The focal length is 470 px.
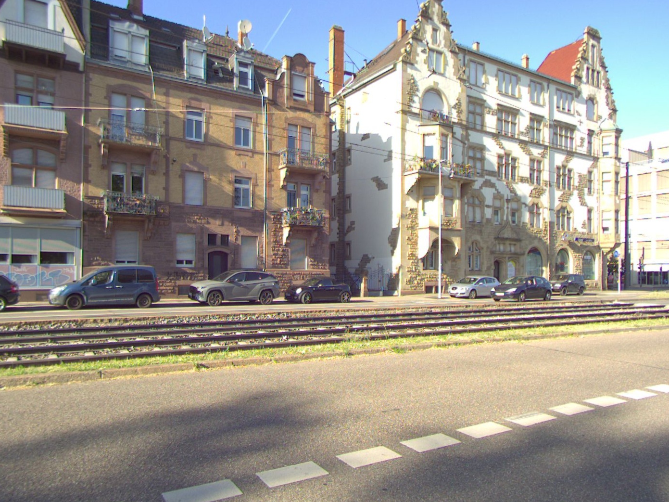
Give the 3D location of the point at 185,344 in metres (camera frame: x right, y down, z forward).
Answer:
(-3.14, 1.90, 9.71)

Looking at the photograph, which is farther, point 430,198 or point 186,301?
point 430,198

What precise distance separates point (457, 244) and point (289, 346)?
1225 inches

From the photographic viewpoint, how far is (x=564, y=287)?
1517 inches

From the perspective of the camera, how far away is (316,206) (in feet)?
96.2

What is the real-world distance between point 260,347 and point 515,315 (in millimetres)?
11338

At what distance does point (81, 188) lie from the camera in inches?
894

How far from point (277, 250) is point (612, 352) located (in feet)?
70.9

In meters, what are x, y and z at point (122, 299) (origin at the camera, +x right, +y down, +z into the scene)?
(-8.96, 1.94, 19.35)

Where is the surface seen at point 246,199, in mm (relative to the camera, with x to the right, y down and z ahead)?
(-5299, -2967, 28109)

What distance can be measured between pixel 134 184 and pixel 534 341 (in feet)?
84.8

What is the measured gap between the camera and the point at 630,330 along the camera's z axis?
12.0 metres

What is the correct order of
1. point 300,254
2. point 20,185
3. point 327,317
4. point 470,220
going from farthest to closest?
point 470,220 > point 300,254 > point 20,185 > point 327,317

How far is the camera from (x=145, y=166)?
24490 mm

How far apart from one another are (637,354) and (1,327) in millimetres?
13941

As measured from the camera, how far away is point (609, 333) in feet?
37.3

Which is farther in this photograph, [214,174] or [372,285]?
[372,285]

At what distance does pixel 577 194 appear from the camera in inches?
1869

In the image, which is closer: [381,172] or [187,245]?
[187,245]

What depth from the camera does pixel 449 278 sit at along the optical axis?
36947 millimetres

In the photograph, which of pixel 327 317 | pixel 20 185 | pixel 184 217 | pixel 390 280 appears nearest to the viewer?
pixel 327 317

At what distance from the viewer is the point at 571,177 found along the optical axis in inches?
1845

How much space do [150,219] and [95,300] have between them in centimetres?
689
